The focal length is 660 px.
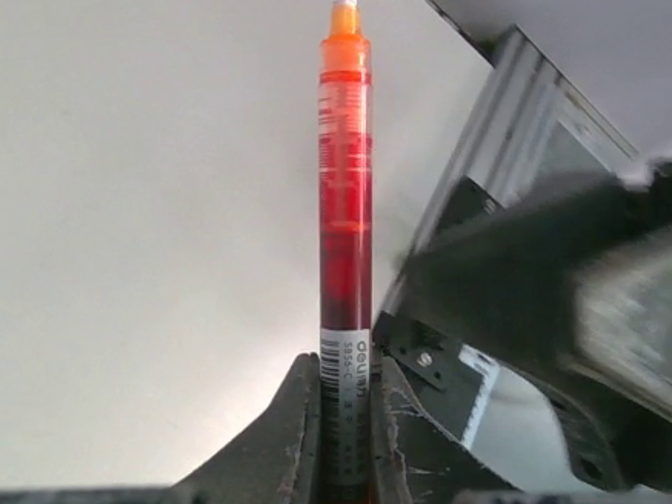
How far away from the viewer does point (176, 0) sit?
1.755 ft

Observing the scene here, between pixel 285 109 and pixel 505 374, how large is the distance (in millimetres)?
309

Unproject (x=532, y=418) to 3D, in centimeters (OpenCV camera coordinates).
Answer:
(18.6, 15.7, 60.9)

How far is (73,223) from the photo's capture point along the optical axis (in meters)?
0.452

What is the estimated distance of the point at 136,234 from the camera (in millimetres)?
471

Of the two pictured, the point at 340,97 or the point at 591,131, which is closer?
the point at 340,97

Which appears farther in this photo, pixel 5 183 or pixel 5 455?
pixel 5 183

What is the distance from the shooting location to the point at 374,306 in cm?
55.8

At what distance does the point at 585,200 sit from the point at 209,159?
390 mm

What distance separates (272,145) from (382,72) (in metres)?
0.148

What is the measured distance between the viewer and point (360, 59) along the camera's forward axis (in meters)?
0.119

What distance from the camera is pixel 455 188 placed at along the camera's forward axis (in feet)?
2.051

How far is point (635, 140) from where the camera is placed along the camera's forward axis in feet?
2.579

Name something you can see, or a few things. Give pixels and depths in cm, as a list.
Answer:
- red pen (345, 194): 11.7 cm

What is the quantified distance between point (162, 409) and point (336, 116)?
37.6cm

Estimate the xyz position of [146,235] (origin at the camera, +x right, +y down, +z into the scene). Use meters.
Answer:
(-0.134, -0.011, 0.475)

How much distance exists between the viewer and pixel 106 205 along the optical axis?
0.467m

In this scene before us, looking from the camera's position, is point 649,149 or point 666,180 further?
point 649,149
